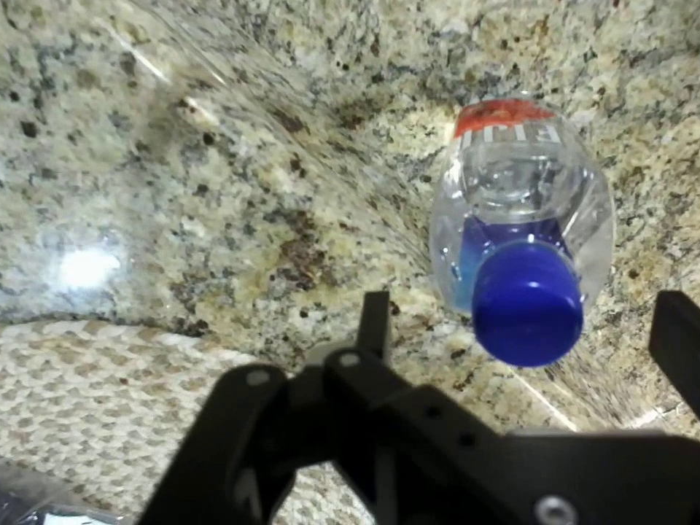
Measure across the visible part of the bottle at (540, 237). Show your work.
Real span ≈ 6.8 cm
Endpoints: (433, 207), (611, 257)
Span in the image = sqrt((611 - 433)^2 + (257 - 207)^2) = 185 px
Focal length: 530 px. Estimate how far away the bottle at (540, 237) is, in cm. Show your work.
Depth = focal length * real span / span in the image = 530 * 6.8 / 185 = 19.5 cm
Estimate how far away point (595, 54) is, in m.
0.28
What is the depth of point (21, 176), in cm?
21.2
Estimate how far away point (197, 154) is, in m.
0.20
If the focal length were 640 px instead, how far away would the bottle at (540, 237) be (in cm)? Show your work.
Depth = focal length * real span / span in the image = 640 * 6.8 / 185 = 23.5 cm
